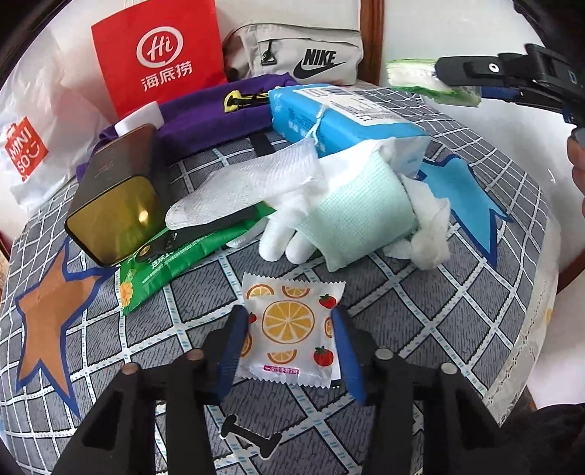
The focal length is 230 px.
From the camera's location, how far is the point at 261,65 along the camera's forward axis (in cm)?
36.3

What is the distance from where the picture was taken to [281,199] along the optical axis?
0.132m

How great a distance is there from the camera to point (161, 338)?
10.7cm

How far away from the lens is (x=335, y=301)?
0.407ft

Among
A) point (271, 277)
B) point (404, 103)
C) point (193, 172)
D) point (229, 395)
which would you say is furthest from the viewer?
point (404, 103)

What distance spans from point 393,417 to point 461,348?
0.097 metres

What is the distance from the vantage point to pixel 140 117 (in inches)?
10.05

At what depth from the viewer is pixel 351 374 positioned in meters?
0.071

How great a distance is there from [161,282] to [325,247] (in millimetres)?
105

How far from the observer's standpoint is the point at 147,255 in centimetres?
13.0

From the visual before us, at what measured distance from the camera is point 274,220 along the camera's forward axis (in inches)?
5.27

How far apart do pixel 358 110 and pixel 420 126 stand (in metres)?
0.203

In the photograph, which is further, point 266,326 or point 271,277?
point 271,277

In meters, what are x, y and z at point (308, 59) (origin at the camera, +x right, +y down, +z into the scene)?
(0.036, -0.383, 0.377)

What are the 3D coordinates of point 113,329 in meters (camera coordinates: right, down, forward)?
(-0.120, 0.059, 0.108)

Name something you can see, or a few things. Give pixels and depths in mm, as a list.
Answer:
- green packet [182,256]: 129 mm
- dark tin [115,205]: 116 mm
- white sachet [293,326]: 115 mm
- blue wipes pack [348,120]: 157 mm
- mint cloth [352,212]: 128 mm
- checked bedspread [422,330]: 112 mm

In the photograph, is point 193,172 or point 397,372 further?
point 193,172

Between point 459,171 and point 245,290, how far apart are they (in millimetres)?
263
